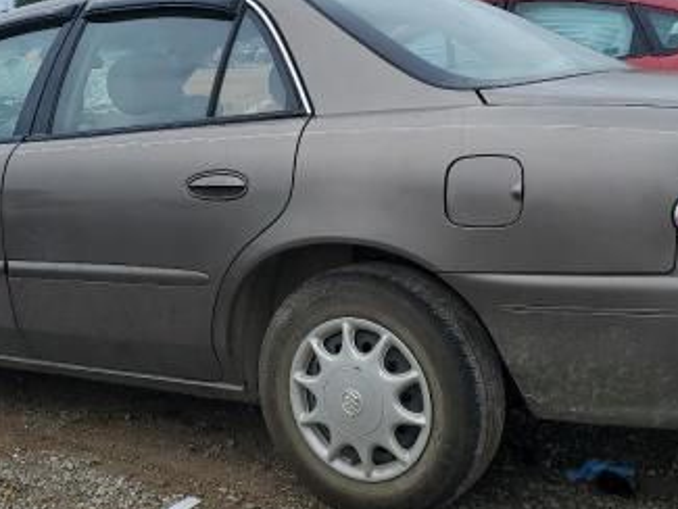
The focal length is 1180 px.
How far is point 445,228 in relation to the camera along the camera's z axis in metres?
3.05

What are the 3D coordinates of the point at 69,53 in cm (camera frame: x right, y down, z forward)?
(-92, -69, 401)

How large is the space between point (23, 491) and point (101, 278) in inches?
28.4

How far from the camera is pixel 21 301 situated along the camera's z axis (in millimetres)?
3929

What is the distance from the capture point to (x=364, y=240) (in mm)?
3163

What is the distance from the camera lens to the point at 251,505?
352cm

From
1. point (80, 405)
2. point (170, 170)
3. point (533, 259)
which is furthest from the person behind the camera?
point (80, 405)

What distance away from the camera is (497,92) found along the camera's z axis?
322cm

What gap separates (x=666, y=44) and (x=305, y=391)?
4528 millimetres

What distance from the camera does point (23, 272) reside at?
389 centimetres

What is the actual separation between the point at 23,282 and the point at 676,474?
2174 mm

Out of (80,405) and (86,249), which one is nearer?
(86,249)

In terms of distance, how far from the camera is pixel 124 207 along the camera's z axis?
11.8 ft

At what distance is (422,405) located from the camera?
3157 millimetres

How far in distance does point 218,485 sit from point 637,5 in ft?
15.5

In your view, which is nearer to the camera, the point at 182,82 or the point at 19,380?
the point at 182,82

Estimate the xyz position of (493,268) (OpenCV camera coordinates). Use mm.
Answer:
(393, 35, 3003)

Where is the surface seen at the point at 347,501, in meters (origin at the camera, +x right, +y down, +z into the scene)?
(0.02, 0.69, 3.30)

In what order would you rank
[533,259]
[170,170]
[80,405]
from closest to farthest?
[533,259] < [170,170] < [80,405]

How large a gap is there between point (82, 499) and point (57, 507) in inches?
3.3

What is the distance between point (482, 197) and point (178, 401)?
1.91m

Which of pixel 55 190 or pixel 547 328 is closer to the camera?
pixel 547 328

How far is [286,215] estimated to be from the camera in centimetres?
330
